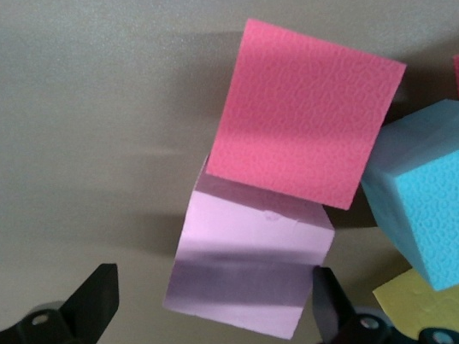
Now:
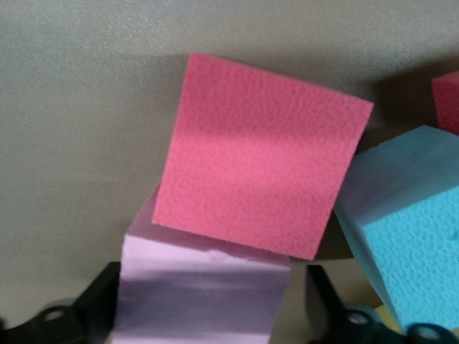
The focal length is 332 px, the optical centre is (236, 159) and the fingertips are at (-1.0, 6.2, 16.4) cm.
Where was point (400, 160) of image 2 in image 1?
[424, 127]
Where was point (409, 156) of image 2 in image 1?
[433, 123]
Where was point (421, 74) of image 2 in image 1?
[443, 53]
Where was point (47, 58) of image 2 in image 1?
[101, 36]
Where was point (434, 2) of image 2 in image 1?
out of view
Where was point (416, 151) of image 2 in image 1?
[439, 119]
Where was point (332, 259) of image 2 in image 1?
[359, 227]
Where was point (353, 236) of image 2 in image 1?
[381, 197]
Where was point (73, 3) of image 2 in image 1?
out of view
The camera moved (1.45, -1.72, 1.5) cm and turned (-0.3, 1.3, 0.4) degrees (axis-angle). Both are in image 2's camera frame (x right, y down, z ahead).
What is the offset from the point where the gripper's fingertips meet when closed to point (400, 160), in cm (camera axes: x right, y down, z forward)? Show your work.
Same point in image 1: (424, 127)
Lens distortion: small
With the camera's turn undone = (424, 127) rotated by (0.3, -1.3, -0.4) degrees = (414, 124)
Disparity in y = 124 - 160 = -36 px
Pixels from centre = 124 - 159 = -35 px
Depth = (focal length * move down - pixels from centre * move ahead) / disparity = (332 * (-1.72) - (-35) * 1.5) / (-36) = (-571.04 - (-52.5)) / (-36) = -518.54 / (-36) = 14.4 cm
Right of the camera = (x - centre x) * depth / focal length = (400 - 236) * 14.4 / 332 = 7.1 cm
Down from the camera = (y - centre y) * depth / focal length = (160 - 159) * 14.4 / 332 = 0.0 cm
From the fingertips = (right, down, depth) - fingertips = (7.1, 0.0, 14.4) - (-1.0, 6.2, 16.4) = (8.1, -6.2, -2.0) cm
If I closed now, would that point be between the fingertips? no
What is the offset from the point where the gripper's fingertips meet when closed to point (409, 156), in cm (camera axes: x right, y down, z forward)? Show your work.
Same point in image 1: (433, 123)
Lens distortion: small
With the camera's turn undone = (433, 123) rotated by (0.3, -1.3, -0.4) degrees = (423, 120)
Disparity in y = 120 - 156 = -36 px
Pixels from centre = 120 - 159 = -39 px
Depth = (focal length * move down - pixels from centre * move ahead) / disparity = (332 * (-1.72) - (-39) * 1.5) / (-36) = (-571.04 - (-58.5)) / (-36) = -512.54 / (-36) = 14.2 cm
Right of the camera = (x - centre x) * depth / focal length = (409 - 236) * 14.2 / 332 = 7.4 cm
Down from the camera = (y - centre y) * depth / focal length = (156 - 159) * 14.2 / 332 = -0.1 cm
From the fingertips = (right, down, depth) - fingertips = (7.4, -0.1, 14.2) - (-1.0, 6.2, 16.4) = (8.4, -6.3, -2.2) cm
If I closed now, would that point be between the fingertips? no
